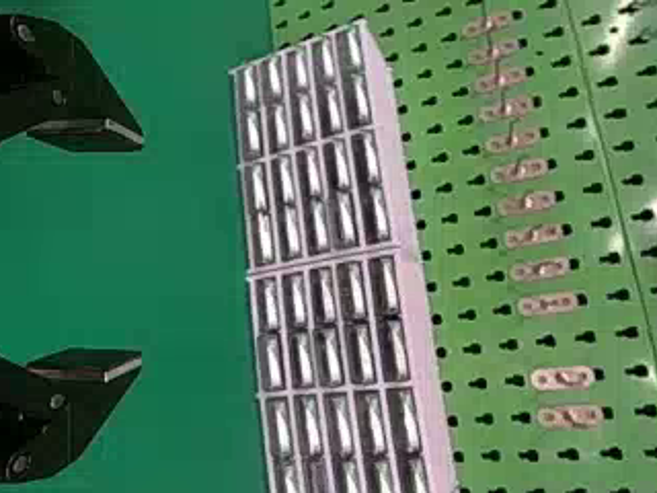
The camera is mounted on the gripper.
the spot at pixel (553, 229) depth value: 62.4 centimetres.
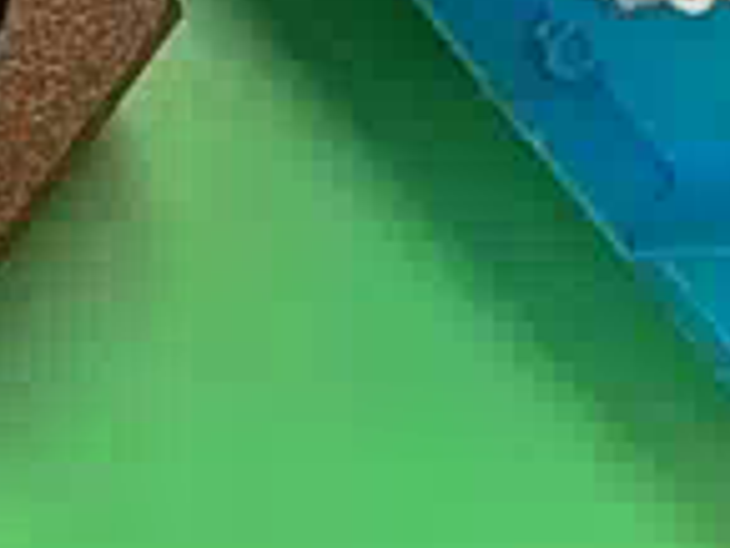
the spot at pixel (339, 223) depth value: 22.1 centimetres.
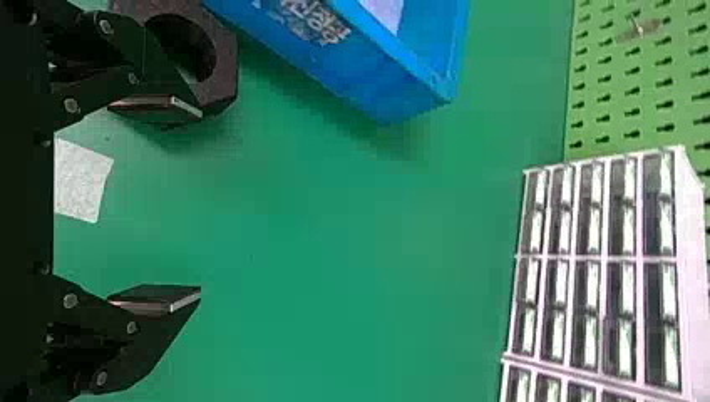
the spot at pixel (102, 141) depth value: 26.2 centimetres.
